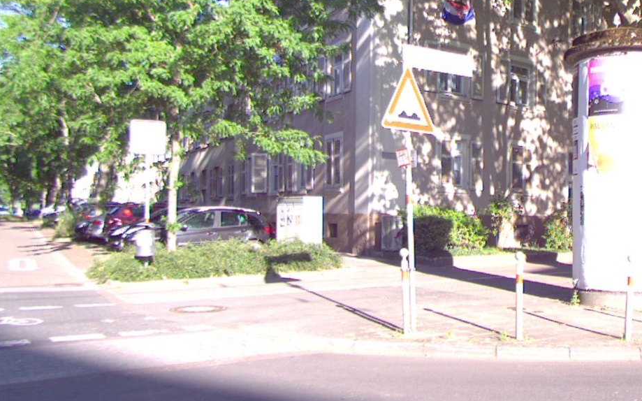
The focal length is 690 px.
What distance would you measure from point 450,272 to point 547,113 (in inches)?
462

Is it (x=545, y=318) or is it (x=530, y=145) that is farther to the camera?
(x=530, y=145)

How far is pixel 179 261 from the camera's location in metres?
14.6

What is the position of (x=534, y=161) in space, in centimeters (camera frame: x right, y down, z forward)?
(771, -139, 2427)

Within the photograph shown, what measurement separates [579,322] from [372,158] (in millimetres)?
12683

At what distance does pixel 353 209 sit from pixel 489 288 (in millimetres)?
10072

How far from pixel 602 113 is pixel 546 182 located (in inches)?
600

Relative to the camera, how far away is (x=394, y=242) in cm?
1930

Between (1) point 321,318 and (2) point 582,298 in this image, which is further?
(2) point 582,298

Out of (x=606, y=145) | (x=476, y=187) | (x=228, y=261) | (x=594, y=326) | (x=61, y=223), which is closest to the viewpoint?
(x=594, y=326)

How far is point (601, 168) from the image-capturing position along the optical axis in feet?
32.8

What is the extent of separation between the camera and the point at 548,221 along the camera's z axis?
22389 mm

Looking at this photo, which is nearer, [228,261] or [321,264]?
[228,261]

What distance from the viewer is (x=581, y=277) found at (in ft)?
33.7

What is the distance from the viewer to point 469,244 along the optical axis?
740 inches

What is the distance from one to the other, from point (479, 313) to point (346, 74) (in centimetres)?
1422

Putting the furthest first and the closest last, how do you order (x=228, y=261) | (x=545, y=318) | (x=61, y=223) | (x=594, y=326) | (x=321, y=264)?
(x=61, y=223)
(x=321, y=264)
(x=228, y=261)
(x=545, y=318)
(x=594, y=326)

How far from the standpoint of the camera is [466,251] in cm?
1792

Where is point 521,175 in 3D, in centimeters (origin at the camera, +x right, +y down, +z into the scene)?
(708, -85, 2374)

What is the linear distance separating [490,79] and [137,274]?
14.0 m

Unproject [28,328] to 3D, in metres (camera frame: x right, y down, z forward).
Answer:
(-3.18, 1.37, 8.25)

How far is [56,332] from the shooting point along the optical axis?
794 centimetres

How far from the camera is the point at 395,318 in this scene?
28.6 ft
